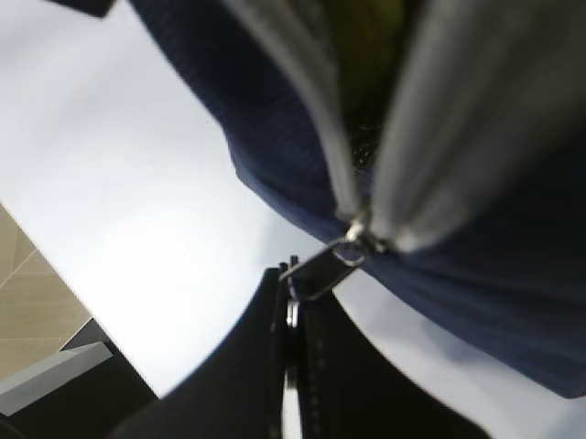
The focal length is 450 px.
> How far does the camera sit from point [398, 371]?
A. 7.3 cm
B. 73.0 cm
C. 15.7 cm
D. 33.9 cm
A
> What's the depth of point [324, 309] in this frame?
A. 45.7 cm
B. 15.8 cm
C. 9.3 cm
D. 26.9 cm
C
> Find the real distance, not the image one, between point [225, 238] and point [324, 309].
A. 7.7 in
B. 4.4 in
B
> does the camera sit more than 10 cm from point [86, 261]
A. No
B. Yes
B
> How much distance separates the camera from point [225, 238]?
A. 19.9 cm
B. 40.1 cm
A
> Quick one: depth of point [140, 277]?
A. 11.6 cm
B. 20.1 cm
B
